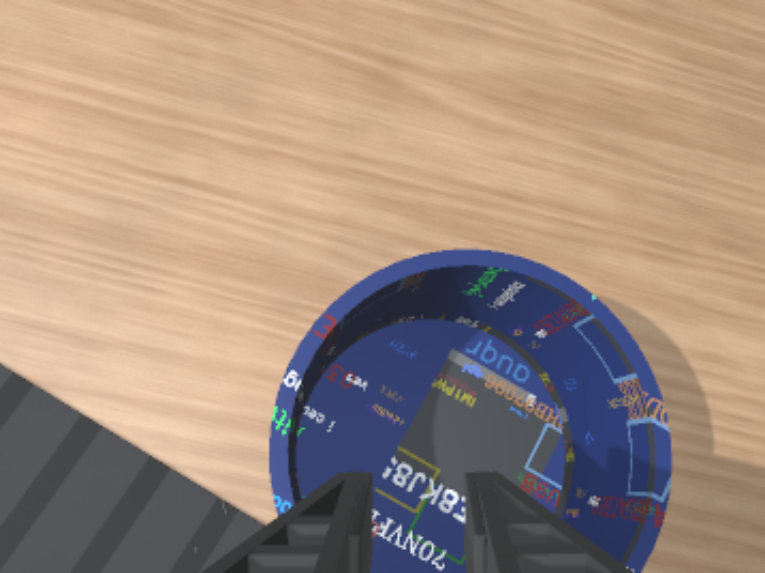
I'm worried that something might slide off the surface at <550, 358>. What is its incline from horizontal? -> 90 deg
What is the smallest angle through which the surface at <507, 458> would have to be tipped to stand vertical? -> 90 deg
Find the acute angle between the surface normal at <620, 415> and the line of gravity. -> 90 deg
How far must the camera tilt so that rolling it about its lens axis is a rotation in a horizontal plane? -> 15 deg
